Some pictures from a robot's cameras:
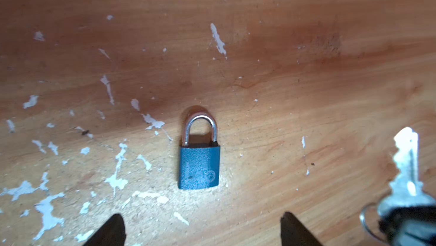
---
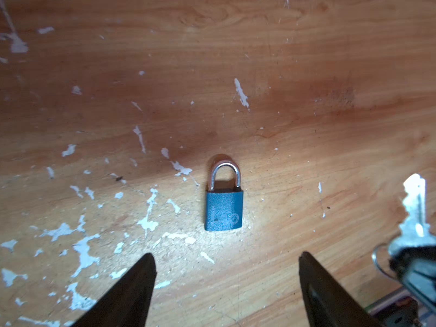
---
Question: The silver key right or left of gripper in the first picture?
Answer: right

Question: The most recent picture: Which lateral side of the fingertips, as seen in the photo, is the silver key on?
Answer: right

